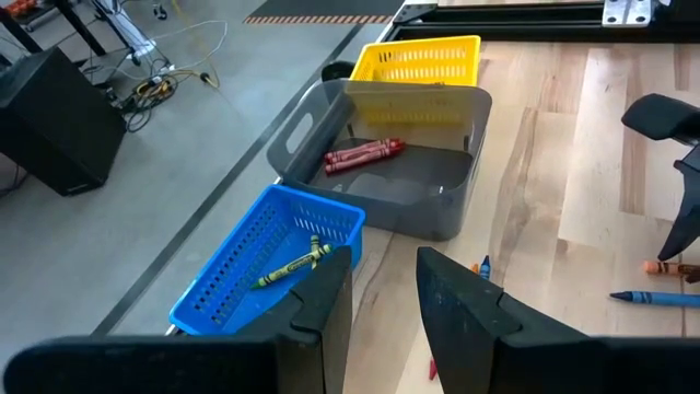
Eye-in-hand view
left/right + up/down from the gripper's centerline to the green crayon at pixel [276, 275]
8.5 centimeters to the left, 12.8 centimeters down.

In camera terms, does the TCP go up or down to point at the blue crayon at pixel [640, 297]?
Down.

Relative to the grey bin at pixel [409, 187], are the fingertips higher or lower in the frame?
Lower.

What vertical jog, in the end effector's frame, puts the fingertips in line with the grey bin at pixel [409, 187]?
6.3 centimeters down.

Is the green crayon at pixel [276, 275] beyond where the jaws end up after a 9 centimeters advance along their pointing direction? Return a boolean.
True

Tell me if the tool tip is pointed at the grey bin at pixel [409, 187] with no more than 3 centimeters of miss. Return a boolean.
False

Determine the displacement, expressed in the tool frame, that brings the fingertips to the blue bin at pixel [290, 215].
7.7 centimeters to the left, 8.6 centimeters down, 24.6 centimeters forward.

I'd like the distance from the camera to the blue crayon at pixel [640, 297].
Roughly 26.2 centimeters.

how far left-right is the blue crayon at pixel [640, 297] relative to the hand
20.4 centimeters to the right.

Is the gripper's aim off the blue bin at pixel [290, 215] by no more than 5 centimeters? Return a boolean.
False

